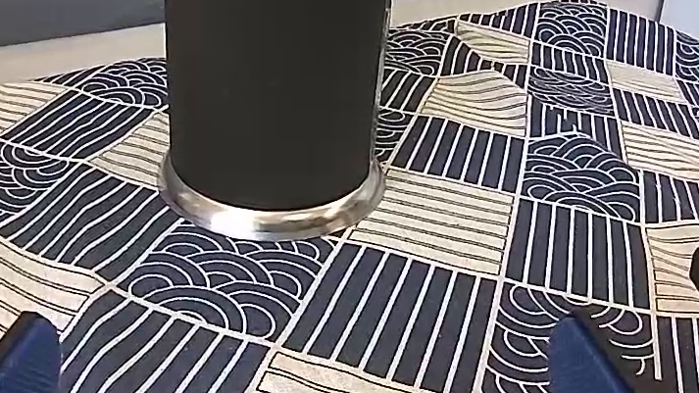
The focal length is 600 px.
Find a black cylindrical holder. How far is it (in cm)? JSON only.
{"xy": [279, 39], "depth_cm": 23.6}
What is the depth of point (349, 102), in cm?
26.2
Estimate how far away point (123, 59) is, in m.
0.480
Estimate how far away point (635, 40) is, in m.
0.533
